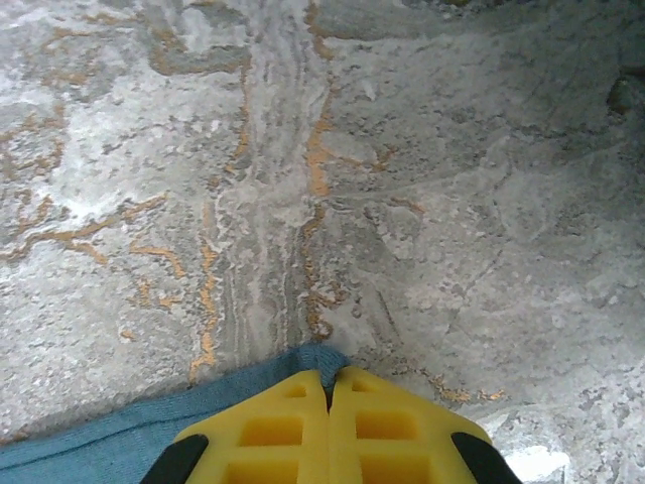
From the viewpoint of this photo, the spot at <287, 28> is 9.3 centimeters away.
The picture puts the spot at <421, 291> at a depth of 9.4 centimeters.
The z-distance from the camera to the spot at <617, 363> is 9.1 centimeters.
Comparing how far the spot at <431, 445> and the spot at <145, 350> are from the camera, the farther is the spot at <145, 350>.
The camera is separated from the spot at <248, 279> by 9.7 centimeters.
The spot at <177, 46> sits 9.5 centimeters from the camera.
